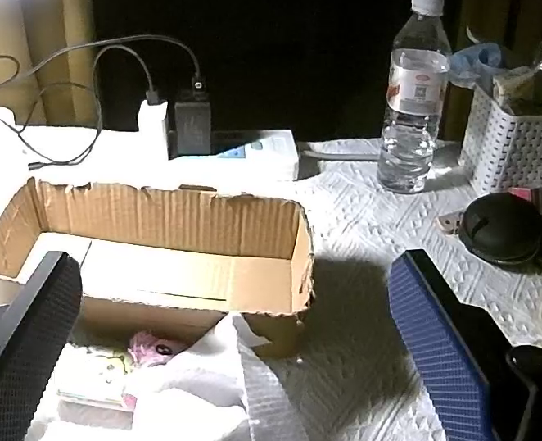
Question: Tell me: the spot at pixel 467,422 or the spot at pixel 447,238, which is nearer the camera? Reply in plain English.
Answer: Of the two, the spot at pixel 467,422 and the spot at pixel 447,238, the one nearest the camera is the spot at pixel 467,422.

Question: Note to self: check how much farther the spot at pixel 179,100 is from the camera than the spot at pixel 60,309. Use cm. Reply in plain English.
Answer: Taking the spot at pixel 60,309 as the reference, the spot at pixel 179,100 is farther away by 41.5 cm.

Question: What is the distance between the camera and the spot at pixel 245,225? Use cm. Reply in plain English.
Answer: The scene depth at the spot at pixel 245,225 is 45.6 cm.

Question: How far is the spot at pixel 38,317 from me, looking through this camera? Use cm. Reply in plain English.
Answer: Looking through the camera, the spot at pixel 38,317 is about 9.3 cm away.

